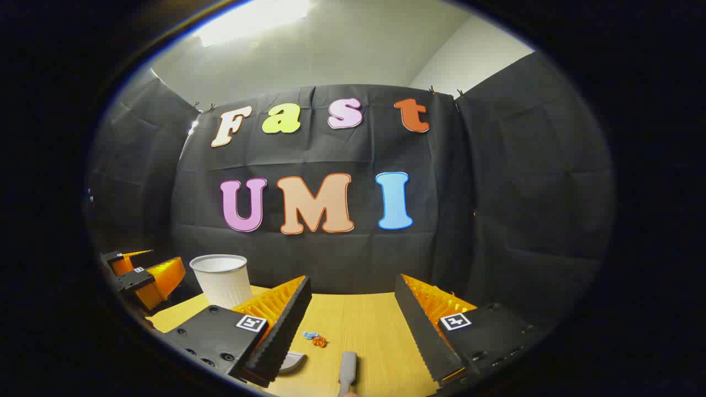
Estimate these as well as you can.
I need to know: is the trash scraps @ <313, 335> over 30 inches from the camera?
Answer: nope
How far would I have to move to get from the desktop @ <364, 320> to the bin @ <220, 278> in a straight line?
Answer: It's about 19 inches.
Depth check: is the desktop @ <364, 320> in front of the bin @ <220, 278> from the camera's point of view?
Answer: nope
